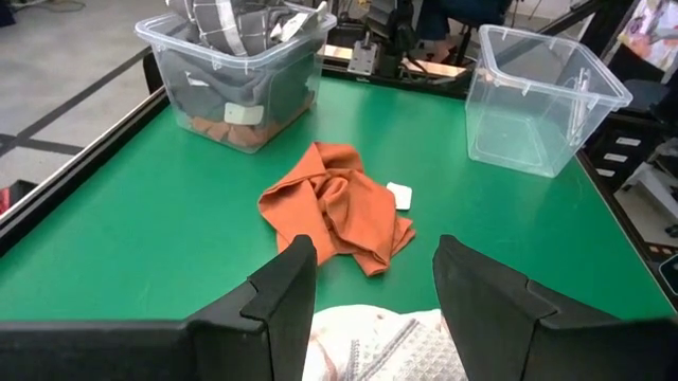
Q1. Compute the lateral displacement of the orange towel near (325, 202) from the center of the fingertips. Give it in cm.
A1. Left: 3 centimetres.

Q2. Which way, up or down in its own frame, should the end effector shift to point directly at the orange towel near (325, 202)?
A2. Down.

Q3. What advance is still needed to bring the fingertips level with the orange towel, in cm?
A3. 28 centimetres.

